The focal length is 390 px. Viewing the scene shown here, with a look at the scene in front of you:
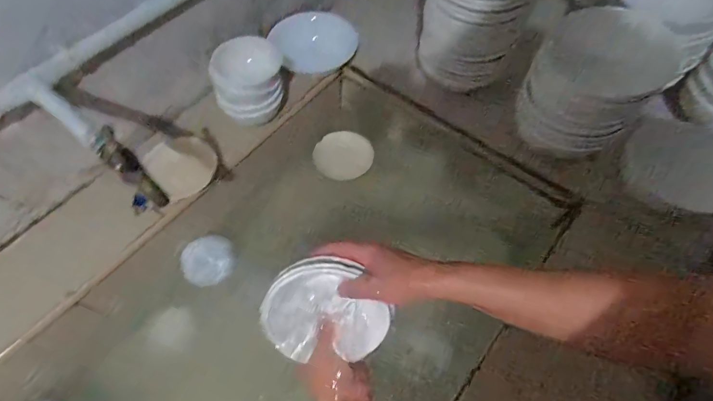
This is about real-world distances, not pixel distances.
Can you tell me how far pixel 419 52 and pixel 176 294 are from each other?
569 millimetres

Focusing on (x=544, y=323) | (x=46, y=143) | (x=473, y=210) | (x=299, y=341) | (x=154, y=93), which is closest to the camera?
(x=544, y=323)

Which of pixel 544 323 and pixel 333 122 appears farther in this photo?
pixel 333 122

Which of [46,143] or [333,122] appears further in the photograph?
[333,122]

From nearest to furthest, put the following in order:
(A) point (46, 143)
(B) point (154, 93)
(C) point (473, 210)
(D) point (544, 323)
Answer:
(D) point (544, 323) < (A) point (46, 143) < (B) point (154, 93) < (C) point (473, 210)

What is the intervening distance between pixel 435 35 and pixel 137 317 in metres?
0.636

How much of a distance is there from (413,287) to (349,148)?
1.246ft

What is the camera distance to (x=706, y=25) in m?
0.546

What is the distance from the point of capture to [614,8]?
1.763 feet

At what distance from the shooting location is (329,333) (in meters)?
0.476

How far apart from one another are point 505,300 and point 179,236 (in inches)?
19.29

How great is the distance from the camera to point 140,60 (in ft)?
1.894

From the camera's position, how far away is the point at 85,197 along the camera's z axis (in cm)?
57.7

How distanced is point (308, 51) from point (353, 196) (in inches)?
11.62

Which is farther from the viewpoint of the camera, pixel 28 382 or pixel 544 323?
pixel 28 382

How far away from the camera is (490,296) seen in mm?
395

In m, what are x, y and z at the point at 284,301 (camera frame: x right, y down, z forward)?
(-0.091, 0.128, 0.477)

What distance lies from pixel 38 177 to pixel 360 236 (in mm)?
512

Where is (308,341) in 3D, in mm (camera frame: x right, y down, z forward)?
(-61, 176, 473)

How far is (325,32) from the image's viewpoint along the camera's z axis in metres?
0.737

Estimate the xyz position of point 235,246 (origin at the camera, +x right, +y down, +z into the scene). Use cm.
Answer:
(-20.9, 8.1, 65.4)

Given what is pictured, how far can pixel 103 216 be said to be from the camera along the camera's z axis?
23.06 inches

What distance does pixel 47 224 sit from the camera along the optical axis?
0.556 metres
